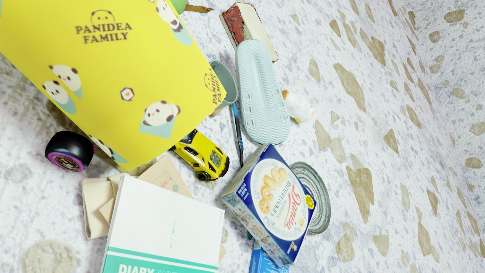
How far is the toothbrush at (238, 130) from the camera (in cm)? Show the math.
Edge pixels: (234, 102), (243, 166)
Real span across the line of sight ≈ 13.8 cm
Span in the image = sqrt((243 - 234)^2 + (166 - 102)^2) = 65 px
Focal length ≈ 350 px
Depth = focal length * real span / span in the image = 350 * 13.8 / 65 = 74.3 cm
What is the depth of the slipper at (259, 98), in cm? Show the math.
Edge pixels: (243, 40), (275, 144)
Real span across the line of sight ≈ 24.9 cm
Span in the image = sqrt((275 - 243)^2 + (144 - 40)^2) = 109 px
Depth = focal length * real span / span in the image = 350 * 24.9 / 109 = 80.0 cm
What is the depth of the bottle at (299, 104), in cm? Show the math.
Edge pixels: (281, 92), (312, 116)
Real span across the line of sight ≈ 10.5 cm
Span in the image = sqrt((312 - 281)^2 + (116 - 92)^2) = 39 px
Depth = focal length * real span / span in the image = 350 * 10.5 / 39 = 94.2 cm
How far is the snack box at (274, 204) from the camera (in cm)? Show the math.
Edge pixels: (237, 173), (300, 248)
Real span across the line of sight ≈ 19.7 cm
Span in the image = sqrt((300 - 237)^2 + (248 - 173)^2) = 98 px
Depth = focal length * real span / span in the image = 350 * 19.7 / 98 = 70.4 cm
